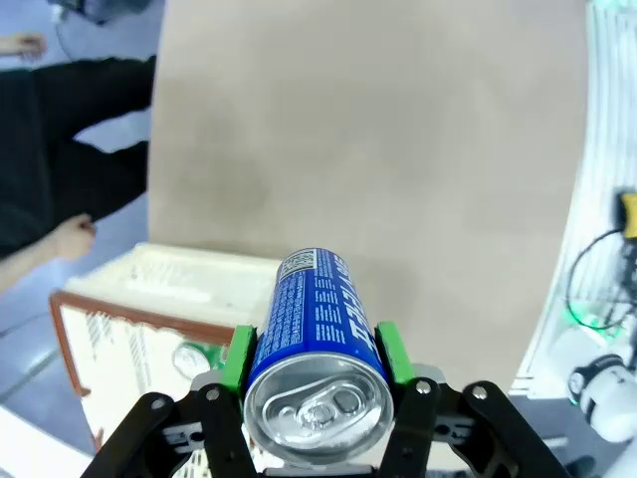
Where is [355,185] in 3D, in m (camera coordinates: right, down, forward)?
(0.049, -0.075, 0.445)

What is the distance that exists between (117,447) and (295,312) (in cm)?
8.0

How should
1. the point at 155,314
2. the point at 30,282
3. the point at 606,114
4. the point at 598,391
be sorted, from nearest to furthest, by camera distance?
the point at 155,314
the point at 598,391
the point at 606,114
the point at 30,282

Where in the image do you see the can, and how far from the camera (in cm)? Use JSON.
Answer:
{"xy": [316, 329], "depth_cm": 11.9}

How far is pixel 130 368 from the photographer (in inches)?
18.89

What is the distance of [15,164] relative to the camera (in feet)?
1.48

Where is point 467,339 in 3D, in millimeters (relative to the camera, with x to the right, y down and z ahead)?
(220, 137, 485)

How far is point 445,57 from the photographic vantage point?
15.17 inches

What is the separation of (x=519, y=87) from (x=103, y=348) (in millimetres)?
643

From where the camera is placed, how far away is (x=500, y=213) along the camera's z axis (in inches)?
16.94

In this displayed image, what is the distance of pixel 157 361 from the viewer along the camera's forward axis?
56.5 centimetres

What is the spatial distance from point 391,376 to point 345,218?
1.158 feet

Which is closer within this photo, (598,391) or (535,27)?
(535,27)

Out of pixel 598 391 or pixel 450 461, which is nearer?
pixel 598 391

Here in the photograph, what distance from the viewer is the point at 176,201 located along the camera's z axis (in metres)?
0.48

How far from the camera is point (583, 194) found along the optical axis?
52.5cm

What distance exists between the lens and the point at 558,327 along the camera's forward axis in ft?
1.95

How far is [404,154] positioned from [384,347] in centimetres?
34.3
